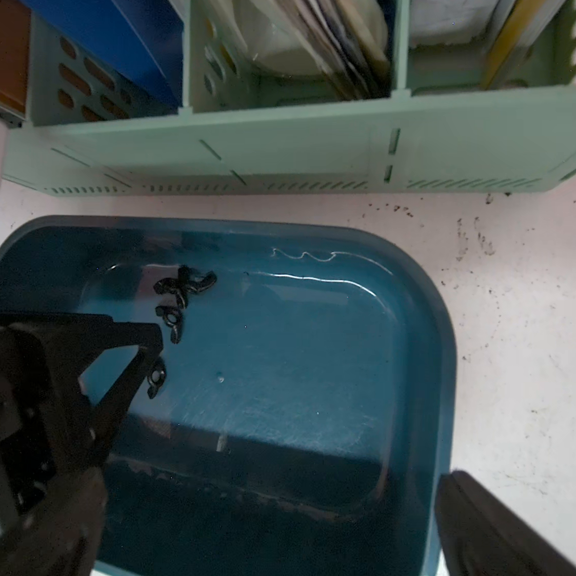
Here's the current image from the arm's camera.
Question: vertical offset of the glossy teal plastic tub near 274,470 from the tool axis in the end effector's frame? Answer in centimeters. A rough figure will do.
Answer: 10 cm down

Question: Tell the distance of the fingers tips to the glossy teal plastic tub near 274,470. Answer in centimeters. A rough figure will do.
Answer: 13 cm

